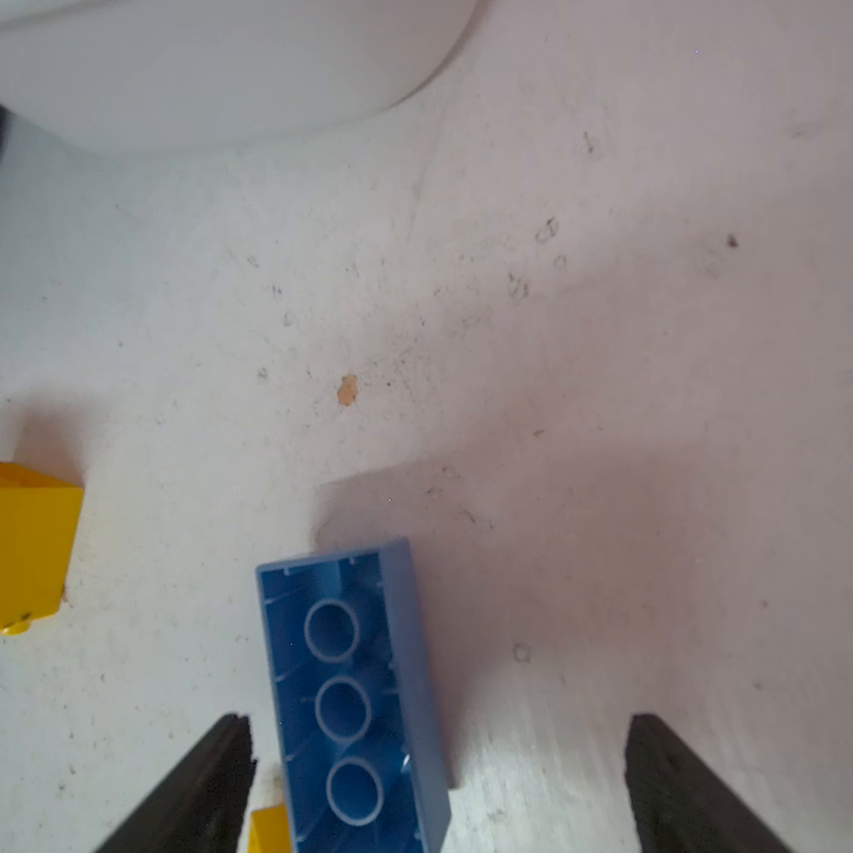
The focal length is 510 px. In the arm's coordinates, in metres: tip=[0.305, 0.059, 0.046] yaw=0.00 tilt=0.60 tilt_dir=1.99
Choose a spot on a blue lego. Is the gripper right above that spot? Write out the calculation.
Blue lego: pixel (367, 800)
Spot straight below the gripper: (462, 679)
Gap right in the image ≈ -0.017 m
Gap up in the image ≈ -0.019 m
Image right, in the arm's axes = (cos(yaw), sin(yaw)) = (cos(0.00), sin(0.00)) = (1.000, 0.000)
Image up, in the arm's axes = (-sin(yaw), cos(yaw)) = (0.000, 1.000)
Move = gap right × image right + gap up × image up = -0.017 × (1.000, 0.000) + (-0.019) × (0.000, 1.000) = (-0.017, -0.019) m
Target = tip + move = (0.305, 0.059) + (-0.017, -0.019) = (0.288, 0.040) m
Length of the move = √((-0.017)² + (-0.019)²) = 0.025 m
Lined up (within 0.02 m)? 0.025 ≥ 0.02, so no
